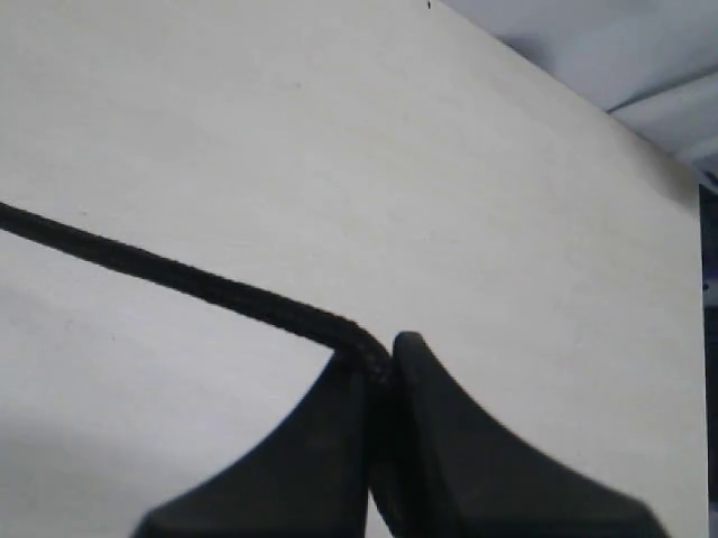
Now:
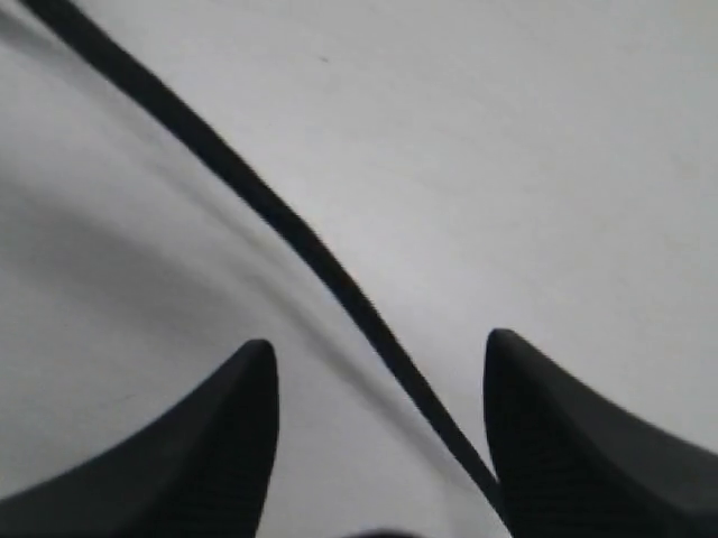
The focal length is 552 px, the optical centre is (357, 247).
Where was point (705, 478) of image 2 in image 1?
on the gripper
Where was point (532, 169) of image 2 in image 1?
[228, 249]
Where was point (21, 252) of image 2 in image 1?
out of view
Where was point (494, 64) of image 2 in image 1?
[182, 195]
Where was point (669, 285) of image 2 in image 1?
[352, 299]
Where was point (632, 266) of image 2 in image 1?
[320, 293]
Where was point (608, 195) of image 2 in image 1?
[288, 254]
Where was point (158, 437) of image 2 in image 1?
on the gripper
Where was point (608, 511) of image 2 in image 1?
on the gripper
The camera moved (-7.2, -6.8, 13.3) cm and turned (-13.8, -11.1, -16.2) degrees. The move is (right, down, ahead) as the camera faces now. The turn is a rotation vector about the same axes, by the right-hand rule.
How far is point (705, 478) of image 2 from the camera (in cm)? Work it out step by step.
In image 1: it moves with the camera, so can't triangulate
Depth by eye: about 6.1 cm
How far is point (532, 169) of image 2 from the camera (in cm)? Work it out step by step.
In image 1: (228, 249)
Lens distortion: small
Corrected for the turn = (228, 249) rotated by (13.8, 11.1, 16.2) degrees = (357, 95)
Parallax in x = 357 - 532 = -175 px
Pixels from centre = 357 - 357 = 0 px
Depth = (focal length * move right - pixels from centre * move ahead) / parallax = (552 * (-7.2) - 0 * 13.3) / (-175) = (-3974.4 - 0) / (-175) = -3974.4 / (-175) = 22.7 cm
